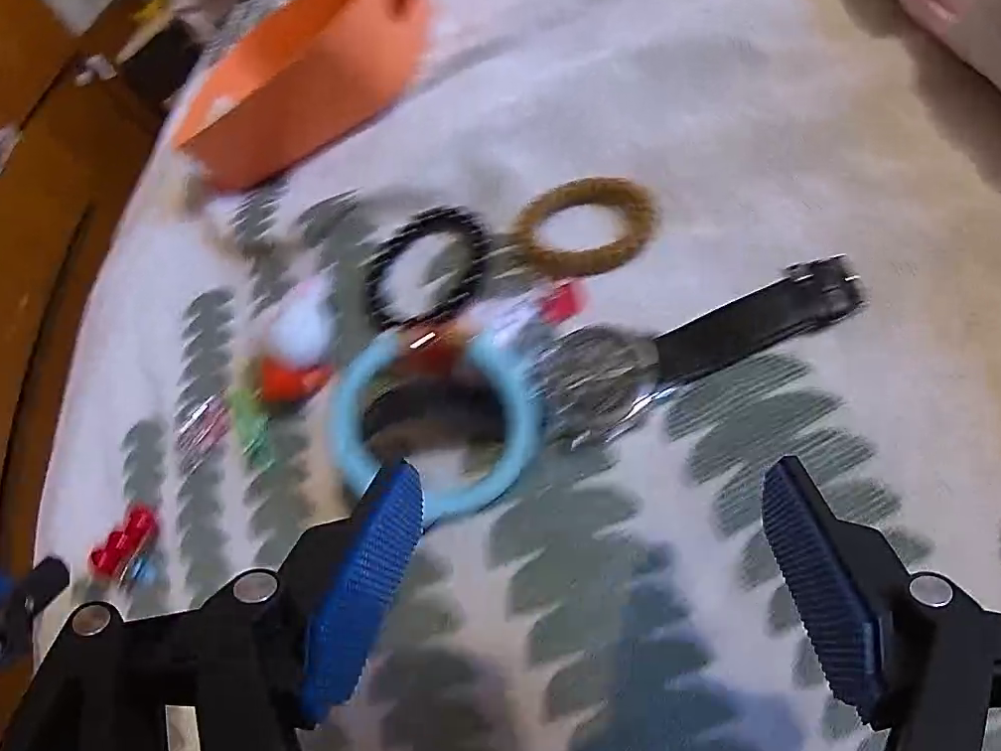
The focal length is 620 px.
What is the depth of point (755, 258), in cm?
20.5
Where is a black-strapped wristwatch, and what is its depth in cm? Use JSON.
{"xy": [602, 375], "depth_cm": 18.9}
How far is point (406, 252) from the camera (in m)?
0.27
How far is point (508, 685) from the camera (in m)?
0.15
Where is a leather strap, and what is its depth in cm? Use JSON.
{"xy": [817, 294], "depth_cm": 18.4}
